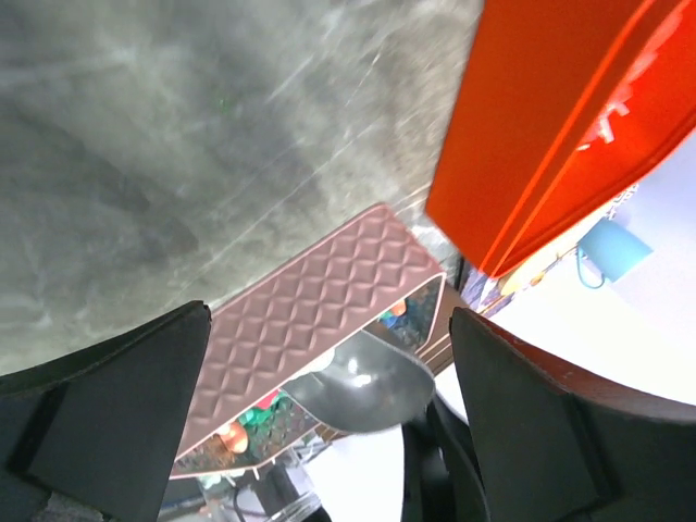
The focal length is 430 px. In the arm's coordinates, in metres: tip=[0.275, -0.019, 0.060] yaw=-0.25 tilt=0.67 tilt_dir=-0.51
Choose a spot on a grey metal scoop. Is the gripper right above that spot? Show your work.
Grey metal scoop: pixel (375, 386)
Going straight down, the gripper lands at: (251, 213)
Offset right in the picture ≈ 0.039 m
Offset up in the picture ≈ -0.208 m
Picture right, in the arm's axes = (cos(yaw), sin(yaw)) = (cos(-0.25), sin(-0.25)) = (0.969, -0.247)
Picture up, in the arm's axes = (-sin(yaw), cos(yaw)) = (0.247, 0.969)
Move = offset right * picture right + offset up * picture up = 0.039 * (0.969, -0.247) + (-0.208) * (0.247, 0.969) = (-0.014, -0.211) m
Target = tip + move = (0.275, -0.019) + (-0.014, -0.211) = (0.261, -0.230) m
Distance to move = sqrt((-0.014)^2 + (-0.211)^2) = 0.211 m
Lined up (within 0.02 m)? 0.211 >= 0.02, so no
